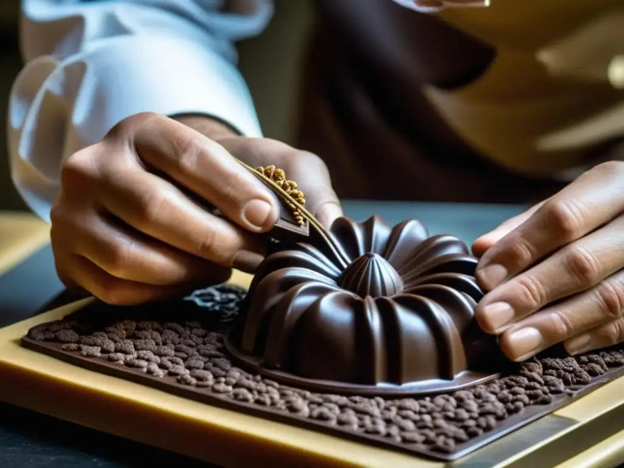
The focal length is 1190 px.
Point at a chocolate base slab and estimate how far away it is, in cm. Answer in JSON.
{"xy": [354, 389], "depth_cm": 50.5}
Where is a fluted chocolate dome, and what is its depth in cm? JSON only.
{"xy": [367, 314], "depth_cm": 51.7}
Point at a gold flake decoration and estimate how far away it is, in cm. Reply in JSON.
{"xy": [286, 187], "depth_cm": 57.7}
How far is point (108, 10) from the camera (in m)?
0.809
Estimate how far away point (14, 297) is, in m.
0.689
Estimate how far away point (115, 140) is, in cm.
58.4
